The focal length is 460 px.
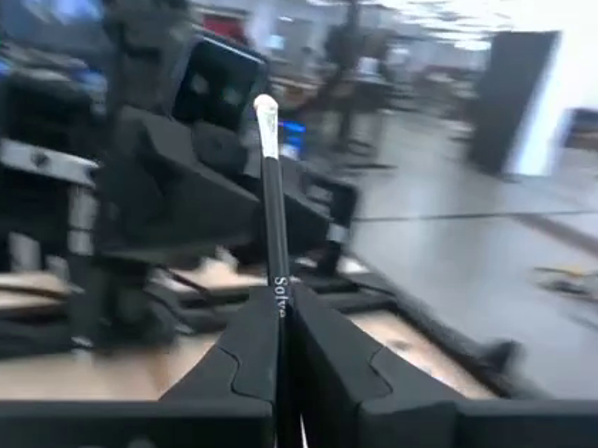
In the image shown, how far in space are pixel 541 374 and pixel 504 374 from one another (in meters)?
1.849

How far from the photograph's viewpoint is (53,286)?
54.2 centimetres

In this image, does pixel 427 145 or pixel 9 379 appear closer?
pixel 9 379

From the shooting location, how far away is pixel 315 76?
491.6cm

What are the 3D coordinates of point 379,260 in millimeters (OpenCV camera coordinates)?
(484, 229, 2947)

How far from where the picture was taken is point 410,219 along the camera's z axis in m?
3.759

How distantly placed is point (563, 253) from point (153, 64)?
389.6 cm

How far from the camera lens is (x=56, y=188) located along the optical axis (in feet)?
0.623

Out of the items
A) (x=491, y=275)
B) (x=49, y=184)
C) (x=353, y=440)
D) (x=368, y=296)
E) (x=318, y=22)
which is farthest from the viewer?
(x=318, y=22)

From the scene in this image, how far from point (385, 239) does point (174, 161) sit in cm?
319.7

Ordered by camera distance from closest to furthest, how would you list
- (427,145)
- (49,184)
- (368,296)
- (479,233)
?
(49,184) → (368,296) → (479,233) → (427,145)

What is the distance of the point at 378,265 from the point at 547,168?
3186 millimetres

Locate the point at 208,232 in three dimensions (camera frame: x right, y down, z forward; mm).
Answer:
(-34, 3, 171)

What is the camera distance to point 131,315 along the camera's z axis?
0.478 meters

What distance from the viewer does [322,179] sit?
265mm

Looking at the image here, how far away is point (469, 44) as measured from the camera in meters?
5.053

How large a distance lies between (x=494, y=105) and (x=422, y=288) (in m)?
3.255

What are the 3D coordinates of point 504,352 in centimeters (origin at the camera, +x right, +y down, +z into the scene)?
(23.2, 14.7, 56.1)

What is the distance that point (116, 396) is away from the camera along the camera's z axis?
413mm

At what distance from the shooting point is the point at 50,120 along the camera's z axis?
0.613 feet

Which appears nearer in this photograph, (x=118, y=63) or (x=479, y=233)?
(x=118, y=63)

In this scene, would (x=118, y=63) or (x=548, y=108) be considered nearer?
(x=118, y=63)

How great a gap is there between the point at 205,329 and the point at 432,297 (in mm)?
2275
